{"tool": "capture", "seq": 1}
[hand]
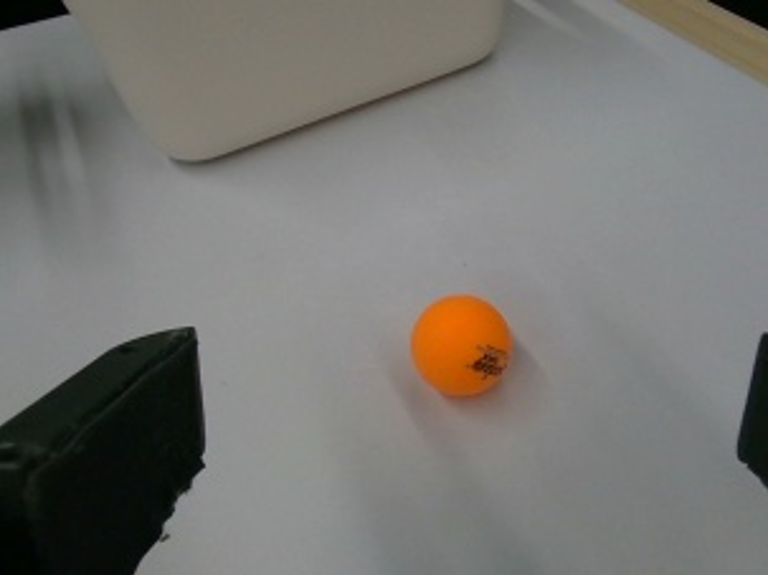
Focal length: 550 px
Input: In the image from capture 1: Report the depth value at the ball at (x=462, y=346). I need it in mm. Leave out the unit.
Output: 206
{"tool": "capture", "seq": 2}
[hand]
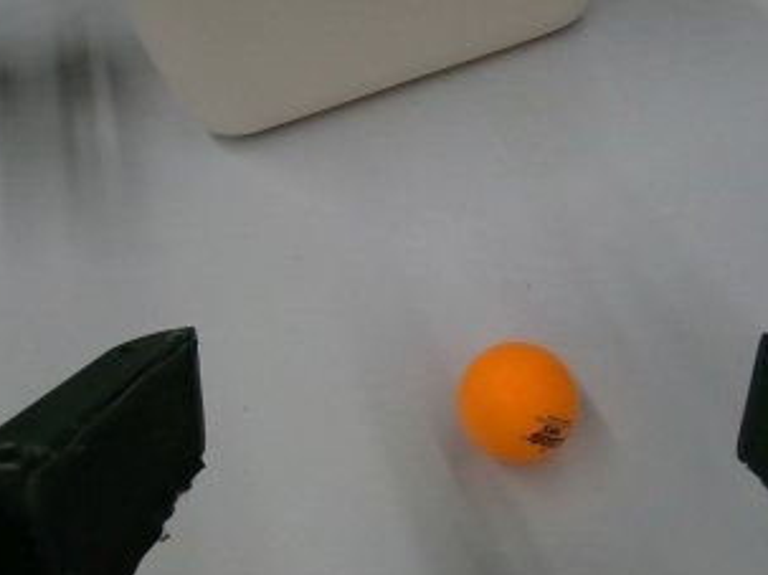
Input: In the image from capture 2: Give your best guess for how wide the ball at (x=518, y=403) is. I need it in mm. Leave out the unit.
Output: 39
